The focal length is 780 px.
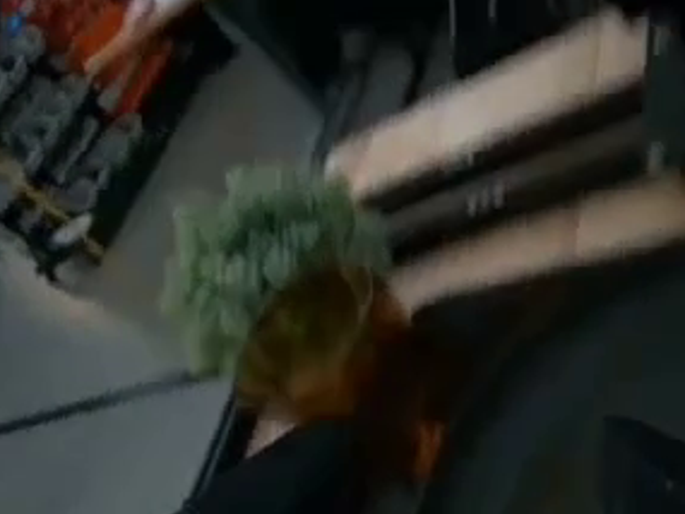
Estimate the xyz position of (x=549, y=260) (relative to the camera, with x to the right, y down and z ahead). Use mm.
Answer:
(115, 2, 424)

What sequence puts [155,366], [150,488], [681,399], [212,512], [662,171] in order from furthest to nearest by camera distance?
1. [155,366]
2. [150,488]
3. [662,171]
4. [681,399]
5. [212,512]

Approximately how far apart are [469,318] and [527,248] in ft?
0.198

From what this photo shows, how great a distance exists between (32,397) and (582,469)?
11.659ft

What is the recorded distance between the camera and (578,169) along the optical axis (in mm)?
442

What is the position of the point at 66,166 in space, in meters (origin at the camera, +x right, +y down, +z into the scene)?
(-1.403, -0.453, 4.192)

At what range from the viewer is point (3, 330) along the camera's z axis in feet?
14.469

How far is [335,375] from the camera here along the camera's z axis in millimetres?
391

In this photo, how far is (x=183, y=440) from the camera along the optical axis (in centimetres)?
239.5

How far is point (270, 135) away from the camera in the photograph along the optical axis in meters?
3.414

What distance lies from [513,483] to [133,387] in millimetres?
2686

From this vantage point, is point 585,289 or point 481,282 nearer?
point 585,289

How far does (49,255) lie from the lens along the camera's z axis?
4147 millimetres

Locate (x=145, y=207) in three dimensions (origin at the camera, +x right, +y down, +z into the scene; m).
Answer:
(-0.975, -0.239, 4.056)

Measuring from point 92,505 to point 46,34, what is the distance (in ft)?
9.148

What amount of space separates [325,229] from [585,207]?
14.7 centimetres

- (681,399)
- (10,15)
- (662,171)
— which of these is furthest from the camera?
(10,15)

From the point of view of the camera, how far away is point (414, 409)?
1.334 feet

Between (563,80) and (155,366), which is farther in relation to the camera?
(155,366)

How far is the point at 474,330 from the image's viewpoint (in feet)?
1.330

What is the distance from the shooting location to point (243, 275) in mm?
434

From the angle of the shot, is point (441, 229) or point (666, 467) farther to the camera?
point (441, 229)

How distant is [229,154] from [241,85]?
25.22 inches
